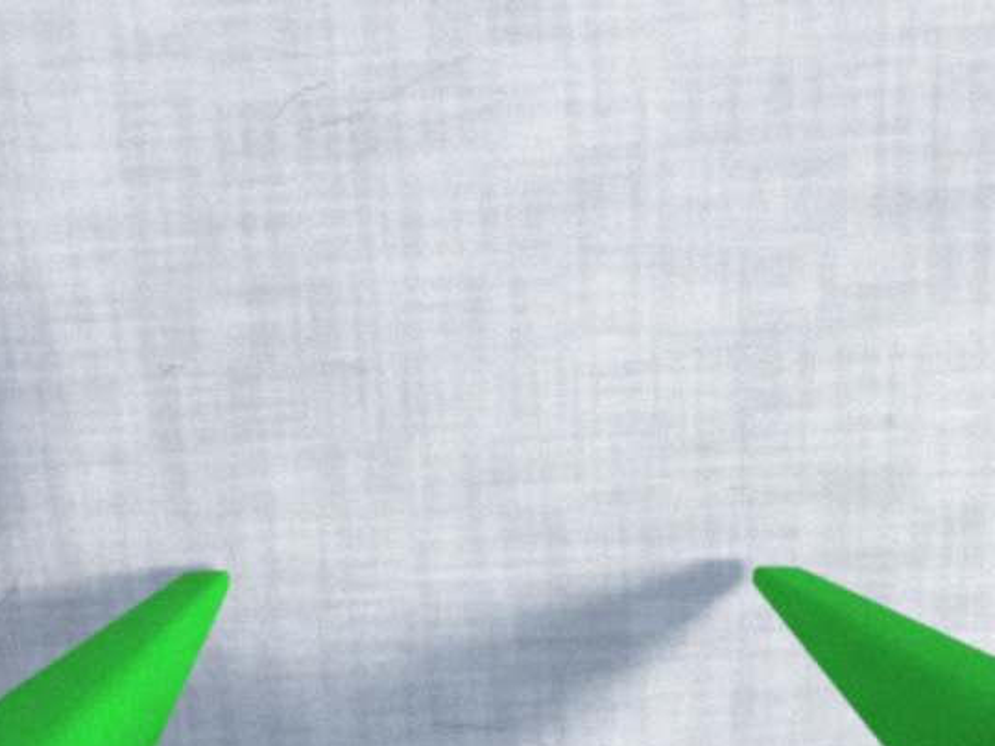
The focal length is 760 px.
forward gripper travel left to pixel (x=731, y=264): 1.3 cm
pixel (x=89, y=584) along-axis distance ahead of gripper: 0.7 cm
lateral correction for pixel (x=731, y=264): 3.9 cm right
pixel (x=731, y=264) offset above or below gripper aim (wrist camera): 4.9 cm up
